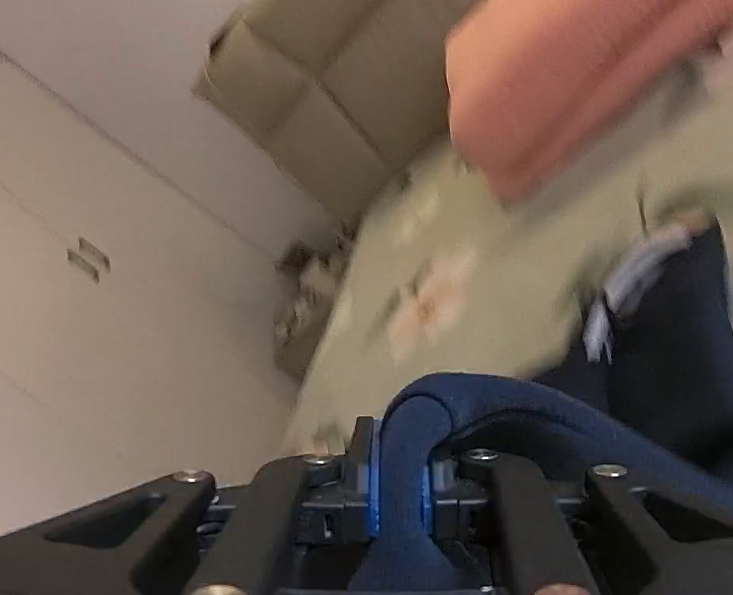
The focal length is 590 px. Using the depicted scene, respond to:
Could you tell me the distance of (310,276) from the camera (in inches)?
67.63

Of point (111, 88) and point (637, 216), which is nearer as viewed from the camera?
point (637, 216)

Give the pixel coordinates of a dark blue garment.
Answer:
(688,368)

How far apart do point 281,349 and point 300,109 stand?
0.801 meters

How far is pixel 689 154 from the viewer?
22.65 inches

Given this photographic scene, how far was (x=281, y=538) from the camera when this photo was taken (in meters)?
0.071

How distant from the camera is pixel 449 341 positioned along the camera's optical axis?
80.0 centimetres

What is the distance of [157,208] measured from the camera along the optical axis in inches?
76.11

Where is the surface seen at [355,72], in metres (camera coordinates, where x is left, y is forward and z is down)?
(0.031, 1.366, -0.550)

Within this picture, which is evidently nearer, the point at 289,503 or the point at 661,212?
the point at 289,503

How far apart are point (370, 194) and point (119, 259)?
2.725 feet

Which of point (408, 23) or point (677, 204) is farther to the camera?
point (408, 23)

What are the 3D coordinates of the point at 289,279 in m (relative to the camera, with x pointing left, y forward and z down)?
(0.283, 2.140, -0.066)

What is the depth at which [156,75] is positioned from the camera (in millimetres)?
1754

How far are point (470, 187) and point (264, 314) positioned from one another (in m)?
1.124

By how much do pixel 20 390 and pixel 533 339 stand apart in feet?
4.372

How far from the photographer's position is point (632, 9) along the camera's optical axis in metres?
0.643

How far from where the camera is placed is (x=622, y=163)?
0.688 metres
